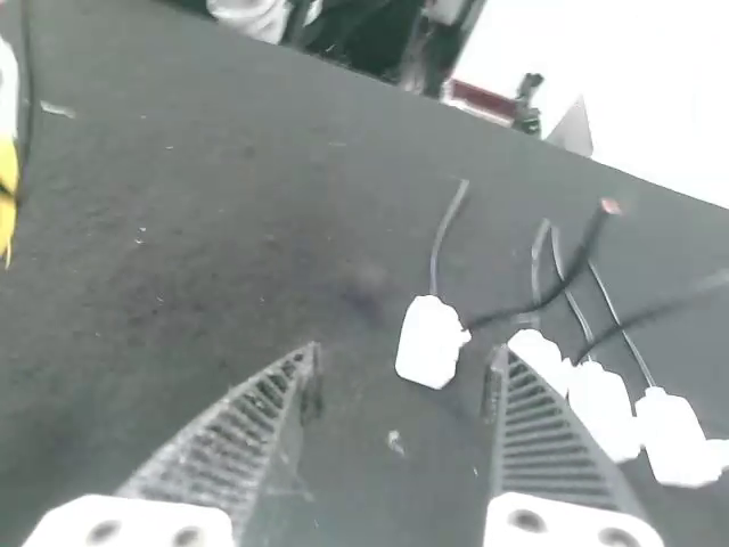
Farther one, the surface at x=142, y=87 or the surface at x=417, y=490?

The surface at x=142, y=87 is farther.

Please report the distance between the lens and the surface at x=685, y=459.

I'd say 308 mm.

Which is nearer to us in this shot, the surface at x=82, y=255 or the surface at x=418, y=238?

The surface at x=82, y=255, it seems.

